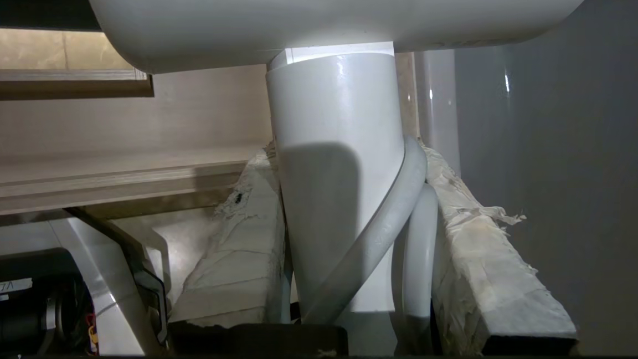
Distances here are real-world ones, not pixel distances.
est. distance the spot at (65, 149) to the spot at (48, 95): 0.099 m
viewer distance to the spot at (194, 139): 0.753 m
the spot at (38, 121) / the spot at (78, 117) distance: 0.062 m
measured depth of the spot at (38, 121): 0.643 m
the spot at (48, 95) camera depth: 0.641 m
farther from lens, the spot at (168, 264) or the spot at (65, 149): the spot at (168, 264)
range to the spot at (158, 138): 0.724 m
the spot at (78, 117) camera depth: 0.667 m
